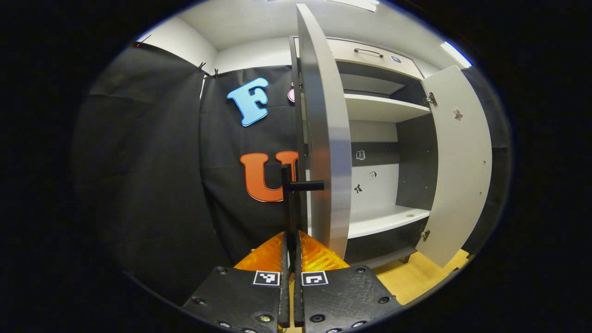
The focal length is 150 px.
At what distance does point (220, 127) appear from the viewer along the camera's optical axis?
0.74 metres

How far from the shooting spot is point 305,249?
0.11 m

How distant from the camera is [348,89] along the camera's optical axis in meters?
0.55

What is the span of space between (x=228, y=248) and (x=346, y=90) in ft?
4.01

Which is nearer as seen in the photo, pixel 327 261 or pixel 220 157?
pixel 327 261

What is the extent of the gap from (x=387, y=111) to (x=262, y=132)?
0.62 metres

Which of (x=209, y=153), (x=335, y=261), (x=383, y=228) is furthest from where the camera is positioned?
(x=209, y=153)

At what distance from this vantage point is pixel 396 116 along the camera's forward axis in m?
0.45

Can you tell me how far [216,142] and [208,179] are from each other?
0.24 metres

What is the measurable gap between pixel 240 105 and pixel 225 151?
310 mm

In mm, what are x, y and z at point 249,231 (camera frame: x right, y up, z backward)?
(-272, -429, -789)

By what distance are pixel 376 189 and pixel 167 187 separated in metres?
0.96

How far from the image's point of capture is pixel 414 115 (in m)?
0.40

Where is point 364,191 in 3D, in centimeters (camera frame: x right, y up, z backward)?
(31.0, -11.3, -59.8)

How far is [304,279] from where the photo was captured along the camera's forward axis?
2.40 inches

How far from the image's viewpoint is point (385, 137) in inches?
22.56

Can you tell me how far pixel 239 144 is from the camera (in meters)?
0.76

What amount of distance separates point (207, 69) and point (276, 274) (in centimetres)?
120.6

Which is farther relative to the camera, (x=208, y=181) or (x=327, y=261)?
(x=208, y=181)

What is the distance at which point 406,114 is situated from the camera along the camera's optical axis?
403 millimetres

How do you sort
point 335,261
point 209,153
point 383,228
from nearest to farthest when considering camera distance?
point 335,261 < point 383,228 < point 209,153

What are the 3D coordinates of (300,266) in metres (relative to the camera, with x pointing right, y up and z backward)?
(0.004, -0.073, -0.079)

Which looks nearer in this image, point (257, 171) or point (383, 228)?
point (383, 228)
